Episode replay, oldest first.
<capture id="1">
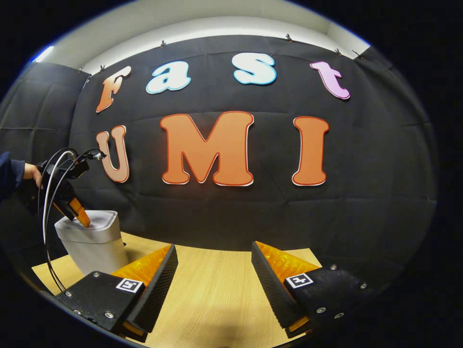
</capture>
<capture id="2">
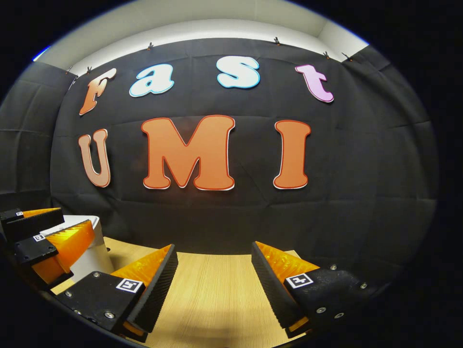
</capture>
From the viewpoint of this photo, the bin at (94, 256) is 247 mm away.
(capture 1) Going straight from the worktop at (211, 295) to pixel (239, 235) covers 310 mm.
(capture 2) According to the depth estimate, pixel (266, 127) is 540 mm from the camera.
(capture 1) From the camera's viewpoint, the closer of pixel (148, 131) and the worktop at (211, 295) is the worktop at (211, 295).
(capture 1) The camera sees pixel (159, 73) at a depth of 536 mm.
